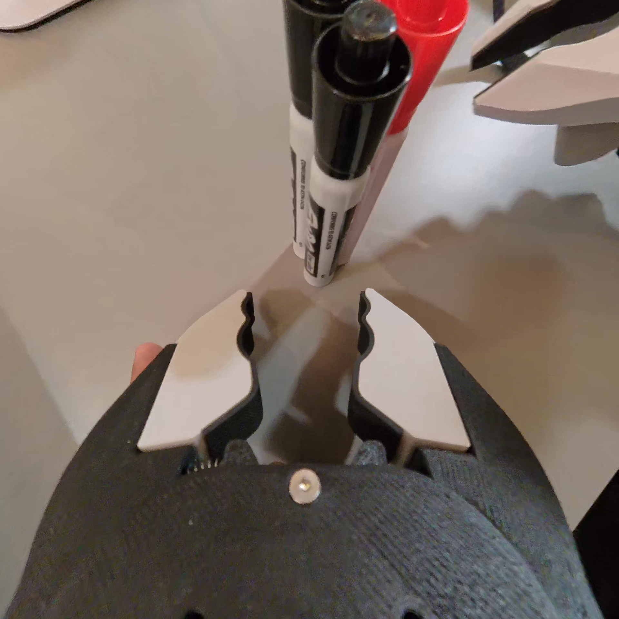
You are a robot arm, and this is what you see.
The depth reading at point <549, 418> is 5.8 inches.
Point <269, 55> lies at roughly 7.6 inches from the camera.
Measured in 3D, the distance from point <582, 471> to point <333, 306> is 6.4 inches.
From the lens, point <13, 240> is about 6.2 inches away.
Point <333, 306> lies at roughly 6.2 inches from the camera.
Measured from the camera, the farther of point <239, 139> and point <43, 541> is point <239, 139>.
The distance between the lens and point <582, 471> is 5.6 inches.
